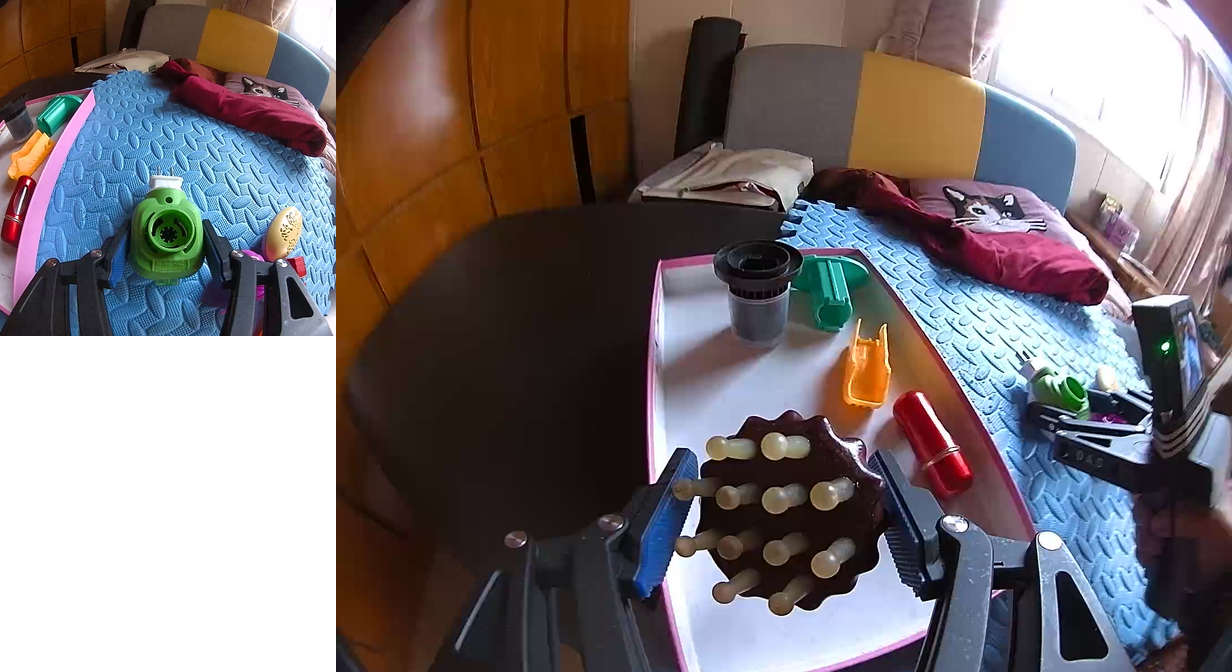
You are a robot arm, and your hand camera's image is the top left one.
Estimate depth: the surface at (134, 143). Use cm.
18.5
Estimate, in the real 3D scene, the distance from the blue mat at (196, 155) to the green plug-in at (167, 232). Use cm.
11.2
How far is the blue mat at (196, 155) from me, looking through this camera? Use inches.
7.3
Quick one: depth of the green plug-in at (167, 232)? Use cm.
9.4
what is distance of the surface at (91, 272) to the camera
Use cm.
5.7
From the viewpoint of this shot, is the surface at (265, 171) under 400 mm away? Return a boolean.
true
